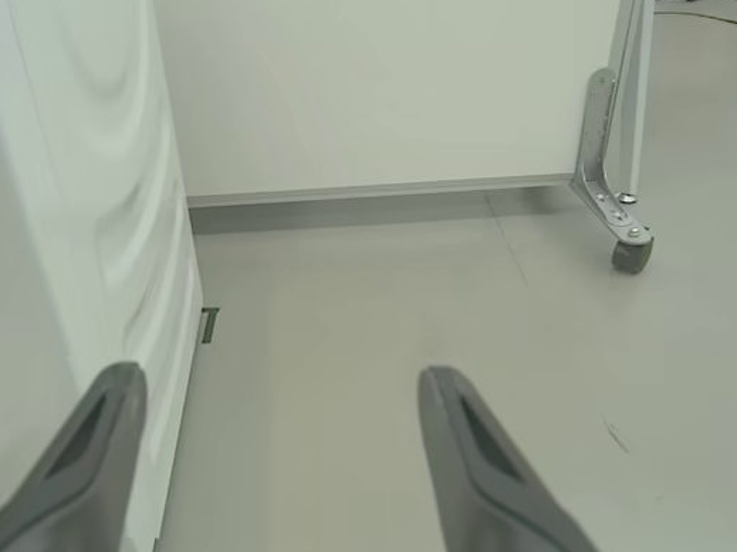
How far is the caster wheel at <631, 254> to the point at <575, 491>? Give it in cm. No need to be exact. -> about 43 cm
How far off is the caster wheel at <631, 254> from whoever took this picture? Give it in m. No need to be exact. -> about 1.01 m
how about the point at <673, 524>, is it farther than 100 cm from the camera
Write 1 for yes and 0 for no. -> 0
